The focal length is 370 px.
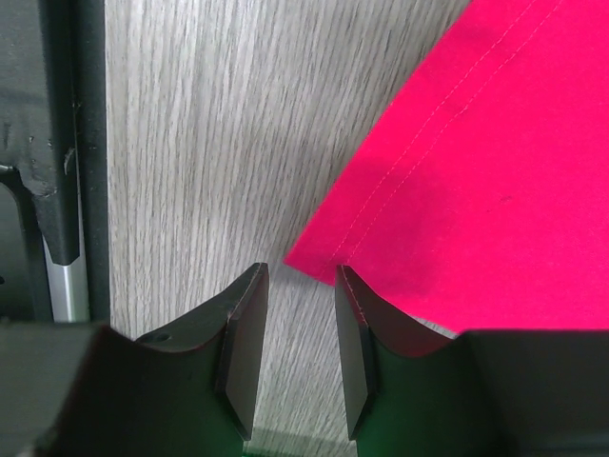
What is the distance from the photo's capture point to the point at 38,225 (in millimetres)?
162

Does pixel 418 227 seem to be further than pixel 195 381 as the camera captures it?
Yes

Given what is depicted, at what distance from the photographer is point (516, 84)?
0.394 feet

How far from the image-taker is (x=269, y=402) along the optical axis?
211 millimetres

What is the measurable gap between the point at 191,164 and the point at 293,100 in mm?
47

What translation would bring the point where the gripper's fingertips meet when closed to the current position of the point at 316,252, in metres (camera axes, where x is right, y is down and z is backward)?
(0.007, -0.008, -0.008)

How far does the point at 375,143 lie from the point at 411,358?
0.332 ft

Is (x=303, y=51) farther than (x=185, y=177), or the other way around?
(x=185, y=177)

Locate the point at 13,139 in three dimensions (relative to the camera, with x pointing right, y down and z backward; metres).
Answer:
(-0.113, -0.034, -0.143)

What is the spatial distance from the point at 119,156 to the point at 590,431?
0.511 ft

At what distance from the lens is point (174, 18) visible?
119 millimetres

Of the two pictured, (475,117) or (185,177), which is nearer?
(475,117)

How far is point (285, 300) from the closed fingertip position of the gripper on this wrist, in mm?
30

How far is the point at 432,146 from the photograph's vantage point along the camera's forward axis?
0.132m

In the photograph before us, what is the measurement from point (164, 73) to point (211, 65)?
0.69 inches

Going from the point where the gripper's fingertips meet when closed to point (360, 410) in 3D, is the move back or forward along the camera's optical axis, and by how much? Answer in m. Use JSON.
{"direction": "back", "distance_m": 0.069}

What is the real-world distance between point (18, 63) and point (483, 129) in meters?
0.164

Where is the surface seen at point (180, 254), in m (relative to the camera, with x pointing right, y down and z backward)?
(-0.056, 0.012, -0.166)

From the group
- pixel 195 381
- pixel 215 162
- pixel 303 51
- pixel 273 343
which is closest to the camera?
pixel 195 381

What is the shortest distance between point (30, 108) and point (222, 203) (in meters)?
0.078

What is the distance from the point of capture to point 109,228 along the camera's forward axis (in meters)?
0.161

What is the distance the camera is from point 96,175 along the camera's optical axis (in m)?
0.158

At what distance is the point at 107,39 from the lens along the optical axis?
0.407 ft

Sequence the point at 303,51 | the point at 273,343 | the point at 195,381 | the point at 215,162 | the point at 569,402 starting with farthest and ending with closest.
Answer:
the point at 273,343
the point at 215,162
the point at 303,51
the point at 195,381
the point at 569,402

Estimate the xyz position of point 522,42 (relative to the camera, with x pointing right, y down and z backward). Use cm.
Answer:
(6.7, -5.7, -11.4)

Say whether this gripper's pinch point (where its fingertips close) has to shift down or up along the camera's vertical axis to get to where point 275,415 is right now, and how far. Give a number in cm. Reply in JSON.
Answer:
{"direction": "down", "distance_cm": 9.2}

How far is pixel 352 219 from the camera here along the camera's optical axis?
149 mm
